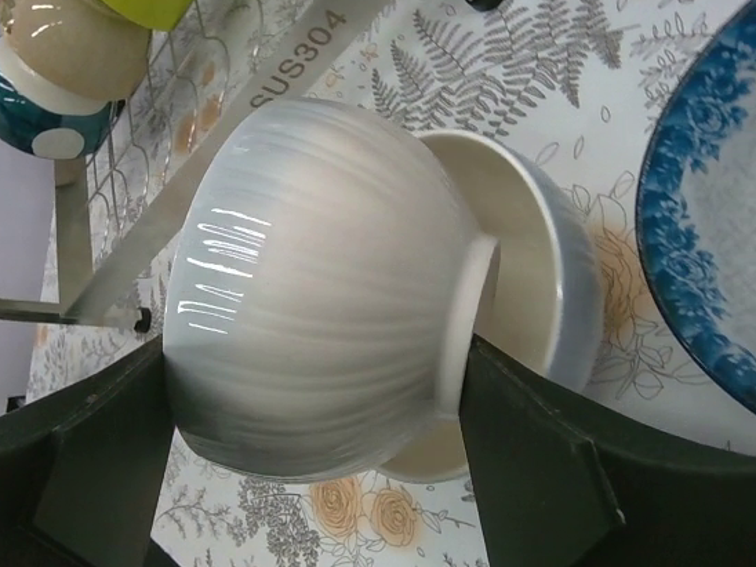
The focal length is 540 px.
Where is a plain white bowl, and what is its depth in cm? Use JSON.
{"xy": [311, 324], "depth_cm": 11.7}
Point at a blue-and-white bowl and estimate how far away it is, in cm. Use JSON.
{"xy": [711, 200], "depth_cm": 13.8}
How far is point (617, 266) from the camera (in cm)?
19.9
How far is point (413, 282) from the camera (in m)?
0.123
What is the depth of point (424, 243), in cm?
12.7
